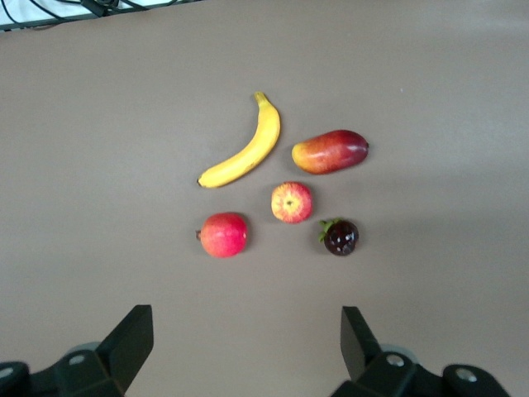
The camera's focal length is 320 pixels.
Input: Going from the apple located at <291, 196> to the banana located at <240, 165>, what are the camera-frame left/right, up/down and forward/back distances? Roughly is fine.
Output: left 3 inches; up 2 inches; forward 1 inch
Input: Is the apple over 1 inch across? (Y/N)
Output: Y
